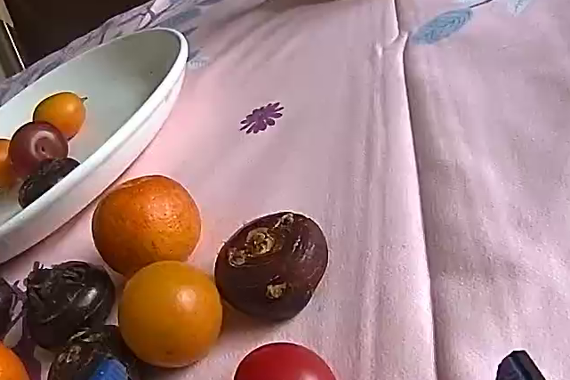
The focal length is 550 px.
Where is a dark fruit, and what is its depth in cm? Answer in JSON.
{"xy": [273, 260], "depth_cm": 18.2}
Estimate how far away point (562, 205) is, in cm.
17.2
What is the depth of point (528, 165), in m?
0.191
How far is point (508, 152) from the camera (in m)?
0.199
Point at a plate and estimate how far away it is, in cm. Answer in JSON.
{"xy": [130, 79], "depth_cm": 41.1}
